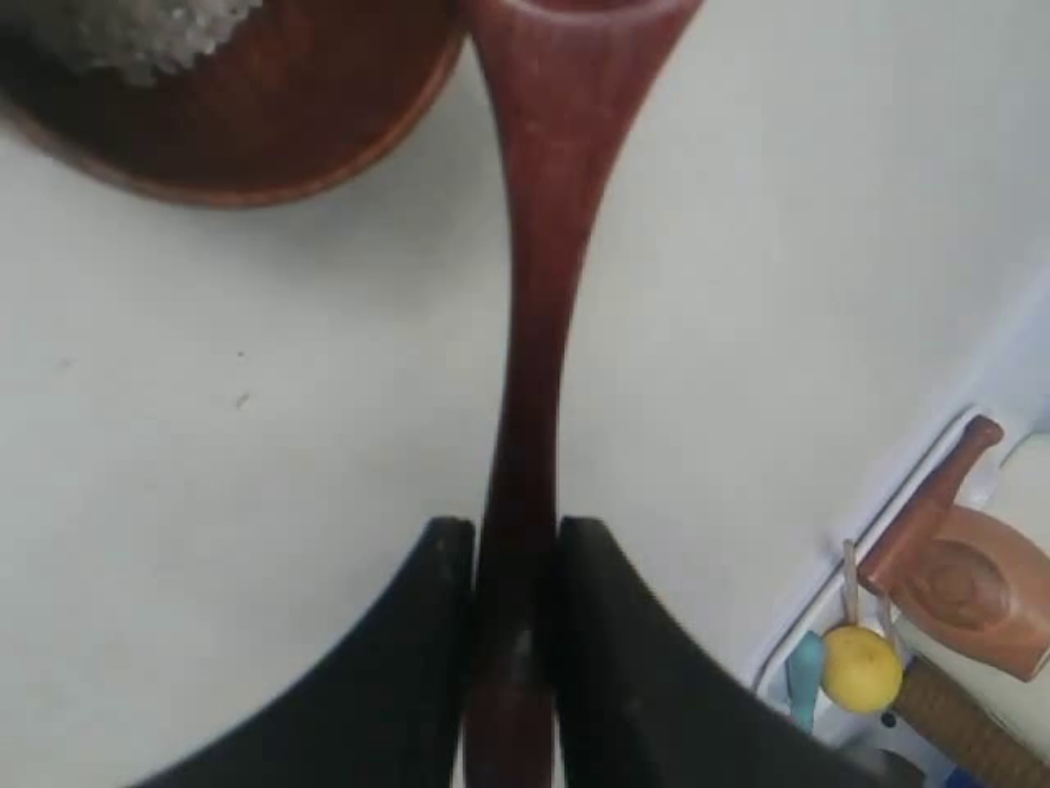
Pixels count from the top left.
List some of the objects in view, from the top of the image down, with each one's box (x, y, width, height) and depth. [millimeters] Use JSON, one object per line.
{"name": "brown wooden bowl", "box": [0, 0, 464, 207], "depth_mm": 130}
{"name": "yellow round toy", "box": [822, 625, 82, 89], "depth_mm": 600}
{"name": "light blue plastic utensil", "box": [786, 630, 39, 102], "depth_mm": 599}

